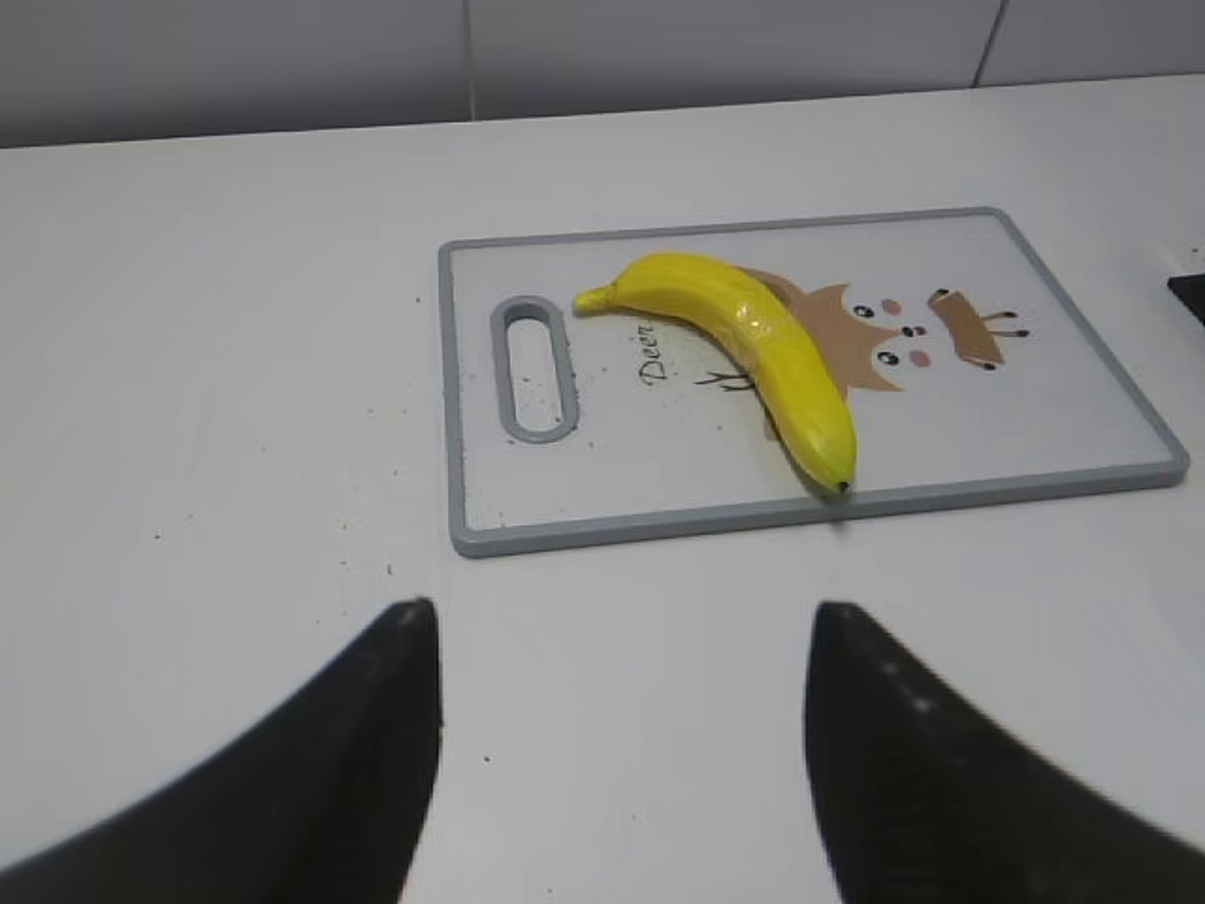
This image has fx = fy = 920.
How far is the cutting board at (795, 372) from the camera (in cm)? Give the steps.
Actual size ~ 35.4 cm
Edge pixels: (444, 400), (1107, 349)
Size in pixels = sqrt((1107 - 444)**2 + (400 - 349)**2) = 665 px
Distance from the camera = focal length * actual size / size in pixels = 920 * 35.4 / 665 = 49.0 cm
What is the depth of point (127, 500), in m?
0.419
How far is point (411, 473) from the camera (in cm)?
43.5
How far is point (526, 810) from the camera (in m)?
0.333
